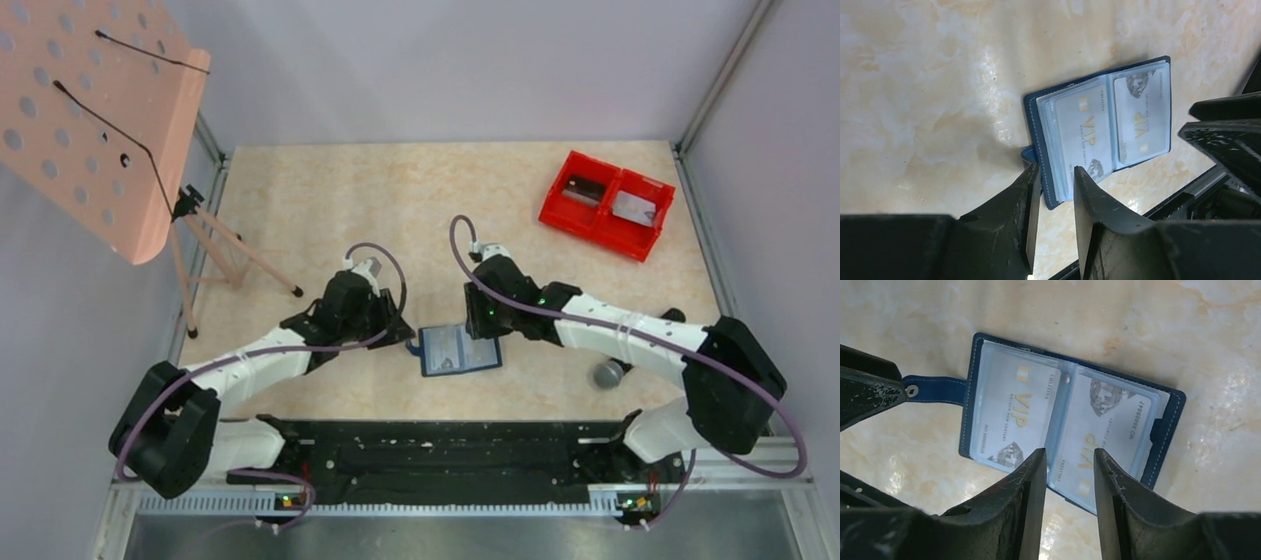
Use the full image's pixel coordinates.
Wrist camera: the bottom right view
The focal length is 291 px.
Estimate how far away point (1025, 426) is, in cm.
21.6
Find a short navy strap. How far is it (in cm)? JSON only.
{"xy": [930, 388], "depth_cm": 22.3}
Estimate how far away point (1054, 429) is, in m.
0.210
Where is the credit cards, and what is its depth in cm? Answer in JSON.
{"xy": [1015, 415], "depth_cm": 21.7}
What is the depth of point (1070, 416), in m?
0.204
